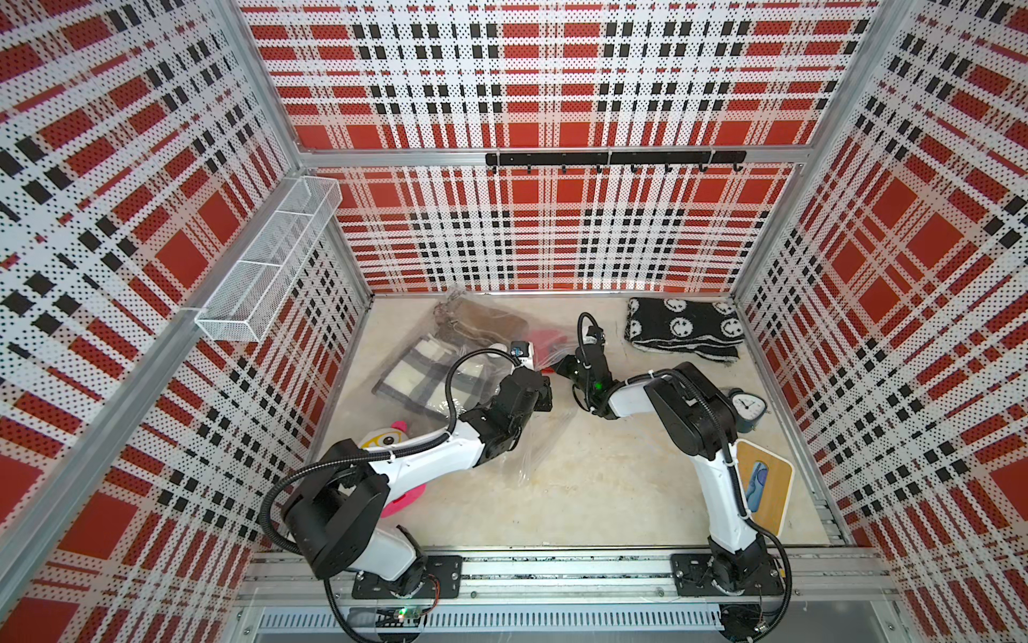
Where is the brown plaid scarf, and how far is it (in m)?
(457, 317), 1.098 m
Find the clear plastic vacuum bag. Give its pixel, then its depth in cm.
(470, 345), 105.4 cm
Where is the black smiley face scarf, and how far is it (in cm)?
(713, 329), 107.7 cm
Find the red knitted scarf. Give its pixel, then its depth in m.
(541, 341), 0.904 m
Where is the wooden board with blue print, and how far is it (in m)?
(765, 478), 0.818 m
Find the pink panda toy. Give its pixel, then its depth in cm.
(398, 431), 88.5 cm
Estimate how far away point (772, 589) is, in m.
0.732
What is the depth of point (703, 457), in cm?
58.9
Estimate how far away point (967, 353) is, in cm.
60.9
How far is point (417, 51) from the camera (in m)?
0.764
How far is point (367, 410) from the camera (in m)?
0.974
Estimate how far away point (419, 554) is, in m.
0.647
